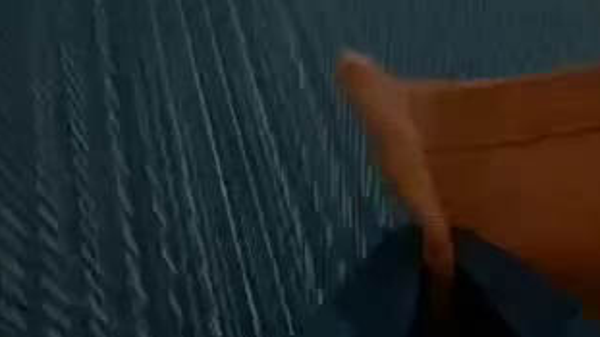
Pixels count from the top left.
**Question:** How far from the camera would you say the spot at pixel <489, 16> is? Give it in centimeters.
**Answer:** 24.5

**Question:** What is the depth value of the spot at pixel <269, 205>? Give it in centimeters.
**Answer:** 17.2

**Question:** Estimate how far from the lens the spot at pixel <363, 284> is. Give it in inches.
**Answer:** 3.2

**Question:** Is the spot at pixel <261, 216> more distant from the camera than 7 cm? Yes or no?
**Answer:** yes

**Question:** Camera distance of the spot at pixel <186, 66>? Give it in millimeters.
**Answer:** 199

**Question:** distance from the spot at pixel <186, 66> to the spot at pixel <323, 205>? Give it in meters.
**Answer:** 0.064

